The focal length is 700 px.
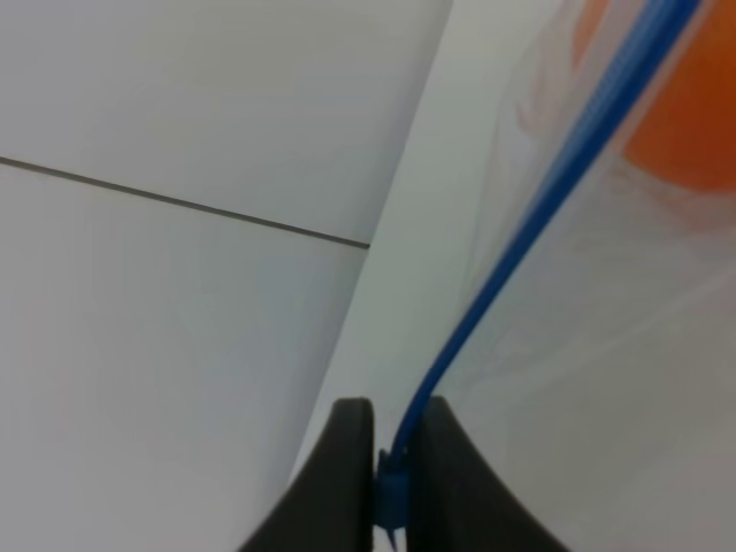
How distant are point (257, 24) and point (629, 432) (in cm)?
29.2

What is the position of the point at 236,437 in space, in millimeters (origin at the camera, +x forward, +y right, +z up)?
(399, -74, -94)

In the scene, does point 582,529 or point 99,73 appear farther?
point 99,73

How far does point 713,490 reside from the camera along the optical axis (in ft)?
0.664

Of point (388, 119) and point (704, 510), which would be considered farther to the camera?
point (388, 119)

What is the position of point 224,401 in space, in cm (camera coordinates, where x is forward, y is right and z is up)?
(39.9, -8.1, -7.4)

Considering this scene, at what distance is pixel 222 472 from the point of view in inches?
15.72

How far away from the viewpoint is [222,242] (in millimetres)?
399

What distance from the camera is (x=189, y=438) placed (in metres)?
0.400

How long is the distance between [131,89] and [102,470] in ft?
0.717

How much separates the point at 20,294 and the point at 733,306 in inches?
14.24

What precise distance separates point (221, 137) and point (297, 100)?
48mm

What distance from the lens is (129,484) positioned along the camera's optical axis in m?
0.401

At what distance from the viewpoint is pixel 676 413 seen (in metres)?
0.221

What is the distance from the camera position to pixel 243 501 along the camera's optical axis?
0.399 metres

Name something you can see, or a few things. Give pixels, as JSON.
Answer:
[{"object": "strip", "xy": [518, 242]}]

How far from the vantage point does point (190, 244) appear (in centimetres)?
40.0
